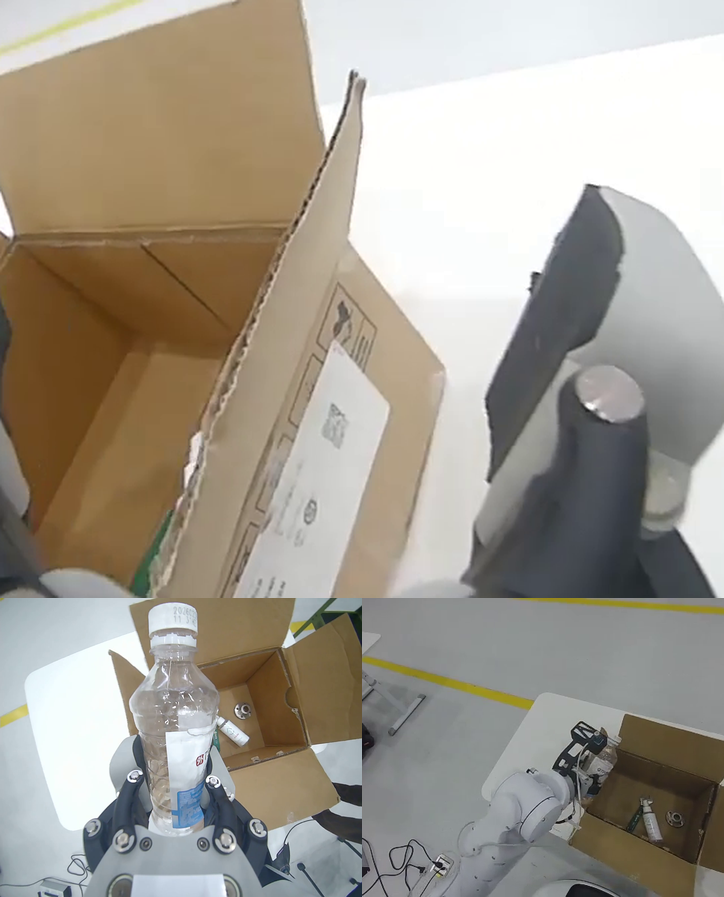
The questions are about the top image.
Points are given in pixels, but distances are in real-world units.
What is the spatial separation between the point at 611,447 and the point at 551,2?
5.489ft

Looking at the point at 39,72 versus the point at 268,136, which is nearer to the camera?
the point at 268,136

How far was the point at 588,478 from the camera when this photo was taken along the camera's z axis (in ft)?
0.262

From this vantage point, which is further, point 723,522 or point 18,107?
point 18,107

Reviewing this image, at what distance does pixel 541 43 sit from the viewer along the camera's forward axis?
1.472m

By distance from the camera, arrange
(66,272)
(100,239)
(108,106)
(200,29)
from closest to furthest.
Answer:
1. (200,29)
2. (108,106)
3. (100,239)
4. (66,272)

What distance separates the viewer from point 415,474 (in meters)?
0.392

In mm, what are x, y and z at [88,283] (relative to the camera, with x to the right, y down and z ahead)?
(-217, -10, 482)

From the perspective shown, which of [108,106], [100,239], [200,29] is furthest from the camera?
[100,239]

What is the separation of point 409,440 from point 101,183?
243 mm

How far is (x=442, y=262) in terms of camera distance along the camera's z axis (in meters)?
0.490

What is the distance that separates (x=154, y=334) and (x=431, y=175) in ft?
0.897

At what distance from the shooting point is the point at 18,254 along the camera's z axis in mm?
458

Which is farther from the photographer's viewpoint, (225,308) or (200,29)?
(225,308)

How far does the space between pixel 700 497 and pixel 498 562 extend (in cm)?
31.9

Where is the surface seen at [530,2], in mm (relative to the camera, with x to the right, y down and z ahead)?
(412, -728, 1559)

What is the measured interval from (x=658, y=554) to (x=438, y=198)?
0.447 meters

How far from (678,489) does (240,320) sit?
0.383 metres

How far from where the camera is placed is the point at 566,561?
7.4 centimetres

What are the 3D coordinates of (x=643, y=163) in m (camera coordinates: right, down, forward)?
(0.192, -0.094, 0.459)

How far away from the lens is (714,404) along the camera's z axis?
90 mm

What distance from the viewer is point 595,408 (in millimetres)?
85

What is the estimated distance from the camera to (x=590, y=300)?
0.309 feet
